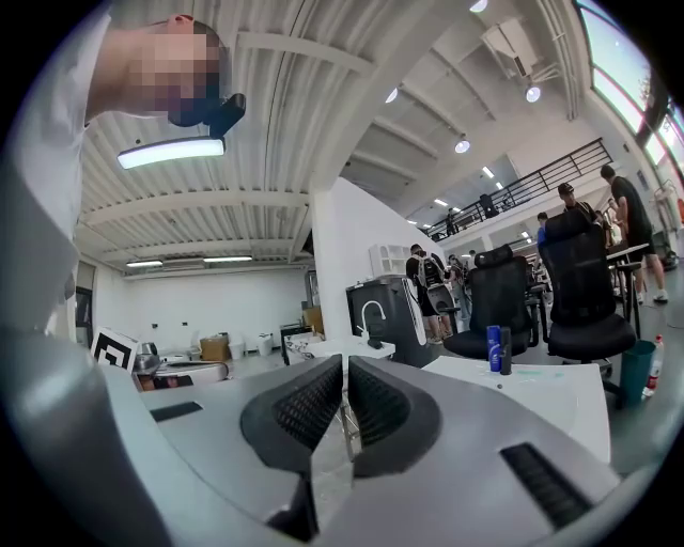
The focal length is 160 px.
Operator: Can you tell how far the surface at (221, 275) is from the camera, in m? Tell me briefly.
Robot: In this image, the depth of the surface at (221, 275) is roughly 4.14 m.
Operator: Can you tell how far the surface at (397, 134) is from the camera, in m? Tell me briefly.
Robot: In this image, the depth of the surface at (397, 134) is roughly 4.41 m.
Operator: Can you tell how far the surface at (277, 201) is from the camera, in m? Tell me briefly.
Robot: In this image, the depth of the surface at (277, 201) is roughly 2.20 m.
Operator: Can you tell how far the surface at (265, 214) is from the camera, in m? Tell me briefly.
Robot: In this image, the depth of the surface at (265, 214) is roughly 2.66 m.
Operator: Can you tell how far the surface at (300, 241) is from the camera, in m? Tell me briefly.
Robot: In this image, the depth of the surface at (300, 241) is roughly 3.60 m.
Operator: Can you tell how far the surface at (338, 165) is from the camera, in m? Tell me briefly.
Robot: In this image, the depth of the surface at (338, 165) is roughly 1.64 m.
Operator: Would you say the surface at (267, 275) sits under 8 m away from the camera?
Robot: yes
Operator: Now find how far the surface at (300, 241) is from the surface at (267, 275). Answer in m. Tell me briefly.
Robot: As the crow flies, the surface at (267, 275) to the surface at (300, 241) is 1.96 m.
